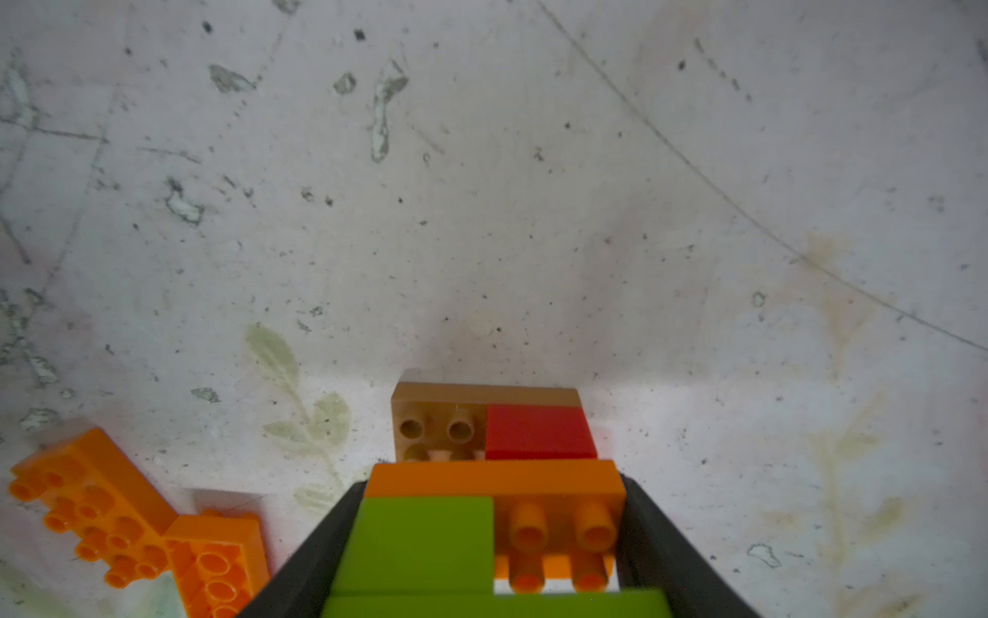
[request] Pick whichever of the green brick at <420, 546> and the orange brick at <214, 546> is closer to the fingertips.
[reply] That would be the green brick.
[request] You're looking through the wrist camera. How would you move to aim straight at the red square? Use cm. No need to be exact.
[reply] Needs 1 cm right and 1 cm up to point at the red square.
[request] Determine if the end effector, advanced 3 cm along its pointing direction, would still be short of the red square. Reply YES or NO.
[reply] NO
